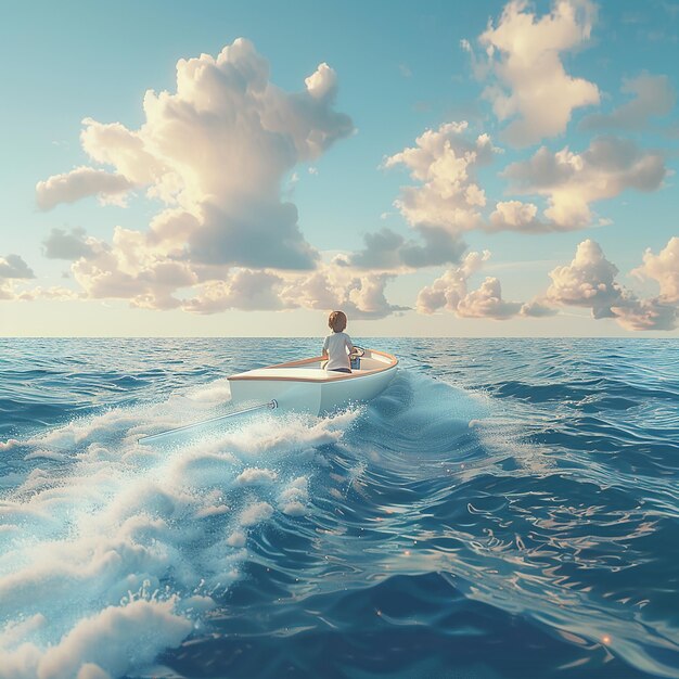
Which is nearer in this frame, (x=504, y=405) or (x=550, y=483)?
(x=550, y=483)

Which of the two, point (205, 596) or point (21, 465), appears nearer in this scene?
point (205, 596)

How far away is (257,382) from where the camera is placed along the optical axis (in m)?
9.62

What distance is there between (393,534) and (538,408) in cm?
860

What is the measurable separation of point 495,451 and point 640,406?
260 inches

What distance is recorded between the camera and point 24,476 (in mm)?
6219

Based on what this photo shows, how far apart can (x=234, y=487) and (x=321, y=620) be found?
2.66 m

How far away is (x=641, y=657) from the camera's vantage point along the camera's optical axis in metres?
2.89

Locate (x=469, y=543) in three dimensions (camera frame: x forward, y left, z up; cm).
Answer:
(453, -132, -208)

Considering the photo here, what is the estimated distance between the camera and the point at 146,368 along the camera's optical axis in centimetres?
2438

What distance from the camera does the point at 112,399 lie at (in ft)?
42.9

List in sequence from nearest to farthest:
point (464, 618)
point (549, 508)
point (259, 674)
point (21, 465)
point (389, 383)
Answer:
point (259, 674) → point (464, 618) → point (549, 508) → point (21, 465) → point (389, 383)

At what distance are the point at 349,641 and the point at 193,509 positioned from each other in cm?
247

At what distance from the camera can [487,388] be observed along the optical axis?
16.0 m

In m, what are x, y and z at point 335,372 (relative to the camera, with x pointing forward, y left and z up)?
(11.05, 0.09, -0.82)

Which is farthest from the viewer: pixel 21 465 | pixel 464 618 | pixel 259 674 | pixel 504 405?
pixel 504 405

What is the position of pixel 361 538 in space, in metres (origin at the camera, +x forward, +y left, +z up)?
(4.65, -0.23, -2.08)

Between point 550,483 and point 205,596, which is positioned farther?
point 550,483

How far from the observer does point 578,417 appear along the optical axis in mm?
10516

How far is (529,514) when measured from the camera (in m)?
5.17

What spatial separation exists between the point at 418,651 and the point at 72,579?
98.3 inches

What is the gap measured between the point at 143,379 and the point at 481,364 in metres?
19.0

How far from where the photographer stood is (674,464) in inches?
283
